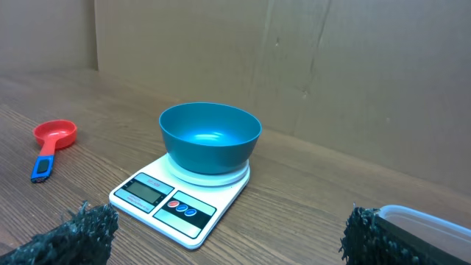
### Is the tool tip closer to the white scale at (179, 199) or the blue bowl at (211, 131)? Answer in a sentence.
Measured against the white scale and the blue bowl, the gripper tips sit closer to the white scale.

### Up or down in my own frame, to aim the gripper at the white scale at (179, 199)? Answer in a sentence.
In the tool frame, pointing straight at the white scale at (179, 199) requires the gripper to move down.

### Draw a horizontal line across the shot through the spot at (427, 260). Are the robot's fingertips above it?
Yes.

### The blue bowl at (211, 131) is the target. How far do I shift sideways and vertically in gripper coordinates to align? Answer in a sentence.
In the gripper's frame, pointing the fingers straight at the blue bowl at (211, 131) calls for a shift of 4.6 cm left and 12.5 cm down.

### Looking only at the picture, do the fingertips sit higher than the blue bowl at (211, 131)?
No.

